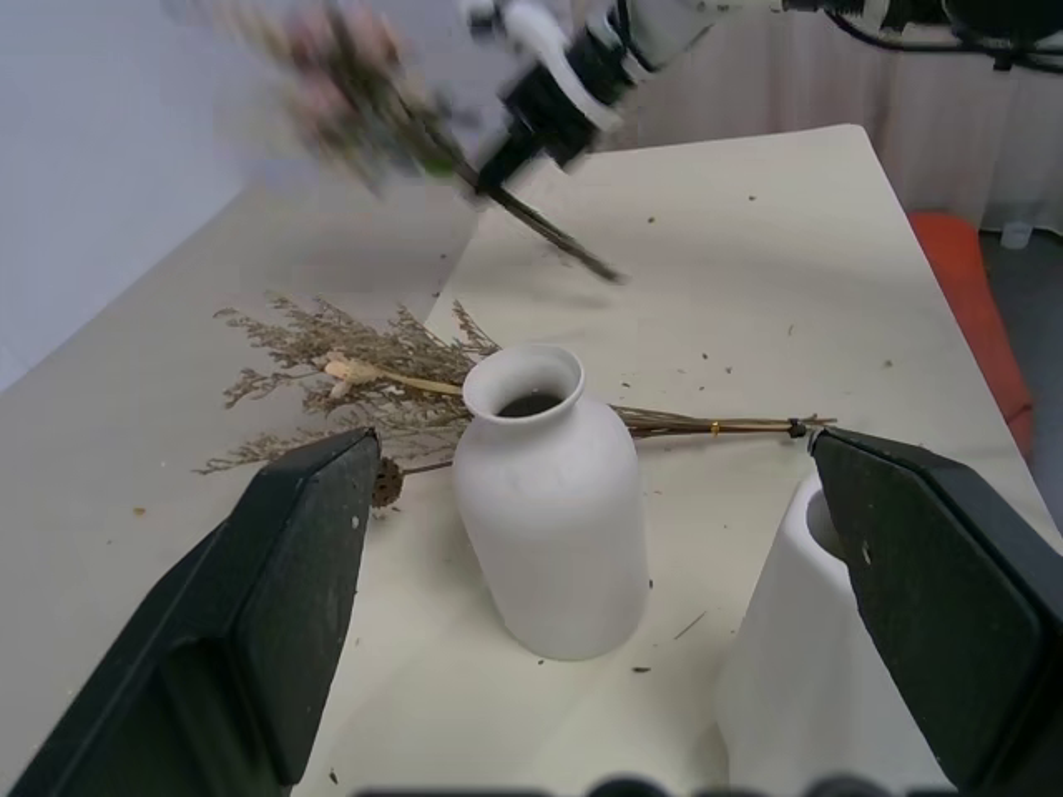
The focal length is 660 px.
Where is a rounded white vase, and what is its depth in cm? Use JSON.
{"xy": [548, 488], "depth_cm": 22.8}
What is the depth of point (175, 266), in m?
0.74
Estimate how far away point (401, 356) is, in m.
0.34
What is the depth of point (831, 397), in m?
0.39
